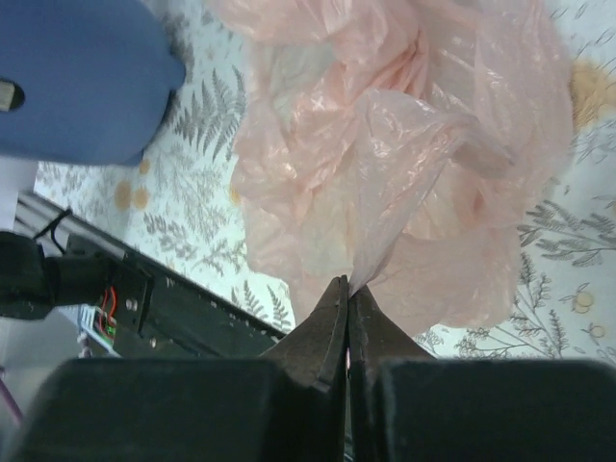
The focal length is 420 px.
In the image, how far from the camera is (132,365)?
3.6 centimetres

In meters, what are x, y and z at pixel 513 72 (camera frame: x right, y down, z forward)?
(0.130, -0.100, 0.250)

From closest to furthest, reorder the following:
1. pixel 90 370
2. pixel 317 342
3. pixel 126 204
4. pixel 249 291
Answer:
pixel 90 370 < pixel 317 342 < pixel 249 291 < pixel 126 204

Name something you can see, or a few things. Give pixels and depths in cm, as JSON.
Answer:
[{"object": "blue wall", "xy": [55, 87], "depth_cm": 39.0}]

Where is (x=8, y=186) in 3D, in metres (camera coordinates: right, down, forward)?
(-0.492, -0.074, 0.739)

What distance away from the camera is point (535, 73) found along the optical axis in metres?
0.25

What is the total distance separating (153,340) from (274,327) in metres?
0.18

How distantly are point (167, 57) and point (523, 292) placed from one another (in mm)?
431

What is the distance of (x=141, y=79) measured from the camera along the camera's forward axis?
45.1 centimetres

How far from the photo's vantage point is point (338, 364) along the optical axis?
0.07 meters

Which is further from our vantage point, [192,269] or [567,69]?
[192,269]

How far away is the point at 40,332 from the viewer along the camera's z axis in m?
0.67

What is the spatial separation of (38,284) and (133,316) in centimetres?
10.0

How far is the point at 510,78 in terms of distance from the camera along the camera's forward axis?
9.80 inches

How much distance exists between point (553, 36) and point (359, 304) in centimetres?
24.7

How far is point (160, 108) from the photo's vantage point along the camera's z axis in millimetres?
483

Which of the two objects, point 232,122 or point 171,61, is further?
point 171,61

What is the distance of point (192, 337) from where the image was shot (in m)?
0.46
